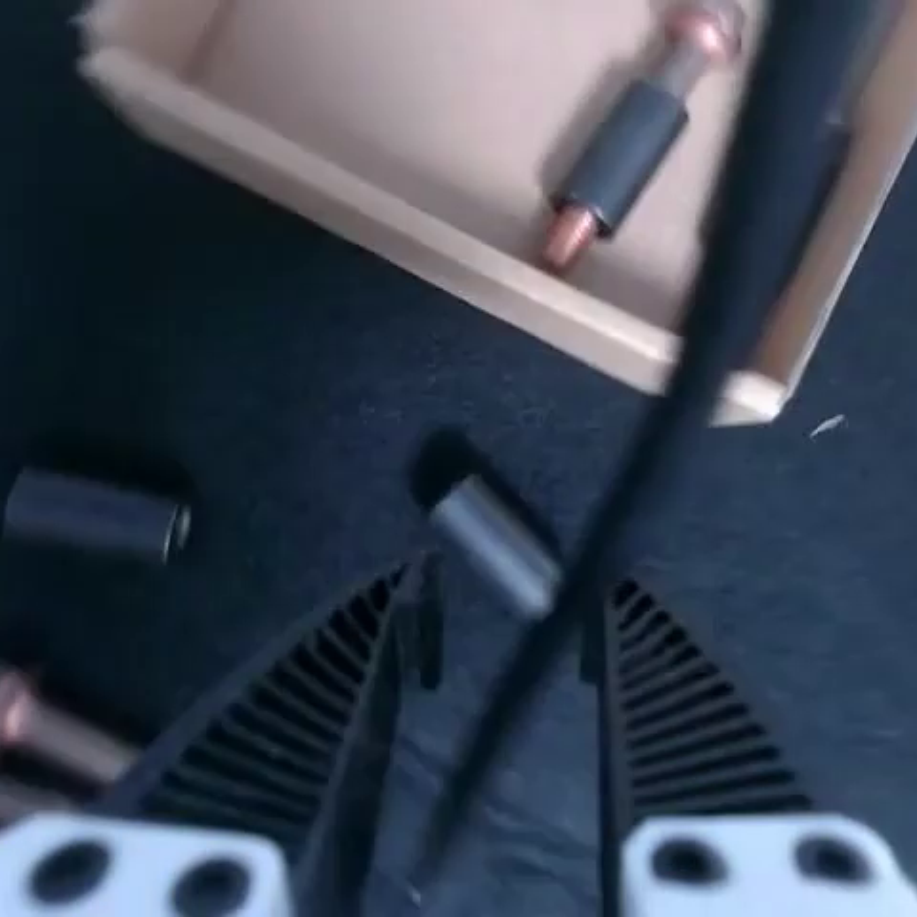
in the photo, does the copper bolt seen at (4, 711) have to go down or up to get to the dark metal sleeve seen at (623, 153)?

Up

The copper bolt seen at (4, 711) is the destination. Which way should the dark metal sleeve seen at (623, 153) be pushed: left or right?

Left

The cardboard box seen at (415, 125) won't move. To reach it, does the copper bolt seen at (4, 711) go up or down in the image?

Up

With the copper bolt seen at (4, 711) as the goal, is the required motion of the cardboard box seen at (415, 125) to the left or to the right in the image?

Left

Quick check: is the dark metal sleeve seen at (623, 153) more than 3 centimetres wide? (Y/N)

N

